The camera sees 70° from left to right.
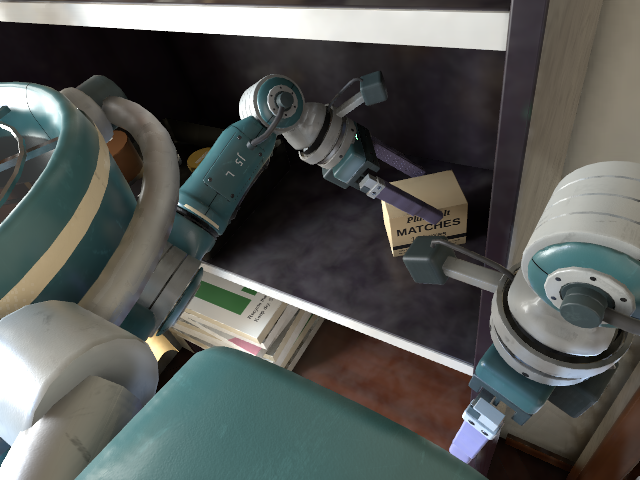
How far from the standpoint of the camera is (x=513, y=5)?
22.8 cm

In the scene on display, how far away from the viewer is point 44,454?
0.406 feet

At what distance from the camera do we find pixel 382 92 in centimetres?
47.0

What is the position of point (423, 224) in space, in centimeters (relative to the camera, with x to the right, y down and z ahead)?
(13.4, -2.0, 59.1)

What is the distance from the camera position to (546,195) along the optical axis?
1.715 ft

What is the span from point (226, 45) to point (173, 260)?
55.7cm

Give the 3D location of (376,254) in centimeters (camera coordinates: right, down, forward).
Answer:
(7.9, 2.0, 64.2)

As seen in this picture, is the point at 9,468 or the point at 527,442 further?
the point at 527,442

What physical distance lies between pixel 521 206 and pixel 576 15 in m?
0.140

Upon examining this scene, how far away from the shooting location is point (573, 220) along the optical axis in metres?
0.184

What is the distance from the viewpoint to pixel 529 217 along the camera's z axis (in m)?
0.416

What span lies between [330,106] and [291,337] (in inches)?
21.28

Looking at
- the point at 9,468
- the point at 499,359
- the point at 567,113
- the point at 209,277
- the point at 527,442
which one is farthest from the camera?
the point at 527,442

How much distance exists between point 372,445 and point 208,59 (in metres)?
0.894

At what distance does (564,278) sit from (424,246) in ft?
0.362

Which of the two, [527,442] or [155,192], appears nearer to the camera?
[155,192]

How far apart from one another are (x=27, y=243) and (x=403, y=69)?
60.3 centimetres

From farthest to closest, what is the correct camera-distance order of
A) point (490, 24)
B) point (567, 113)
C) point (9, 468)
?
point (567, 113) → point (490, 24) → point (9, 468)

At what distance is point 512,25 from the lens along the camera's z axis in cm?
23.5

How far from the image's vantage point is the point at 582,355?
224 mm

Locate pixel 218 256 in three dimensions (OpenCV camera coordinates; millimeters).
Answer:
(-155, 25, 700)

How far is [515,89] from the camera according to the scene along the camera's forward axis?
0.258m

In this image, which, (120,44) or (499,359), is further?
(120,44)
